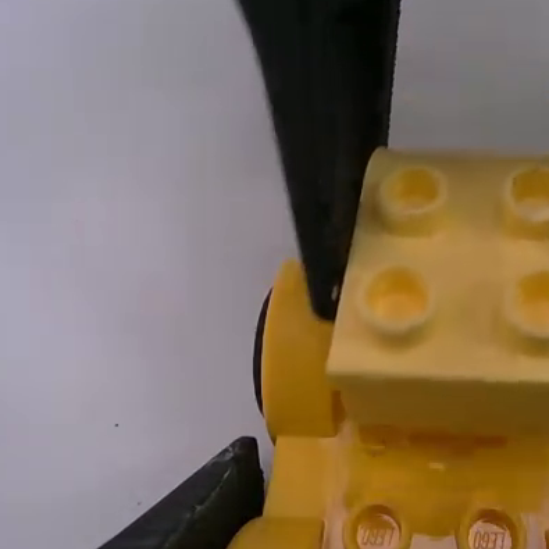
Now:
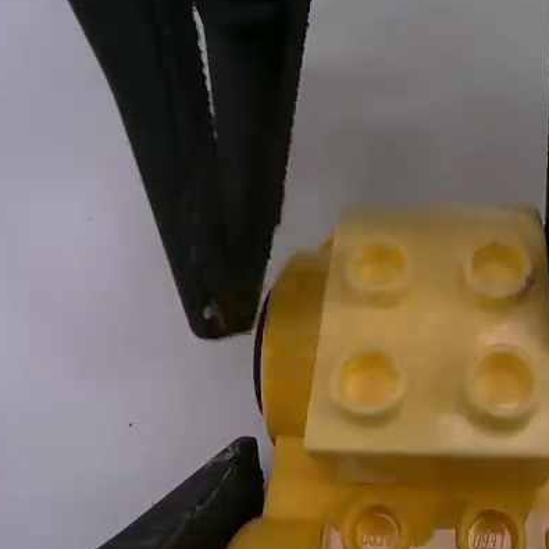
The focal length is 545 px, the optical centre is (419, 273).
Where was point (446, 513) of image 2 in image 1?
moved
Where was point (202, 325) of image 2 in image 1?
moved
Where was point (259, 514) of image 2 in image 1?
on the gripper
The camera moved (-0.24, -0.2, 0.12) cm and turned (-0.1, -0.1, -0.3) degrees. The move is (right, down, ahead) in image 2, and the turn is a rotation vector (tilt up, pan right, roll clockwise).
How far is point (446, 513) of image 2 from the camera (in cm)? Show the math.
In image 1: it moved, so can't triangulate
Estimated depth ≈ 7.5 cm
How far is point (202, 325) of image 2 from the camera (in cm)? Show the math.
In image 1: it moved, so can't triangulate
Estimated depth ≈ 7.9 cm
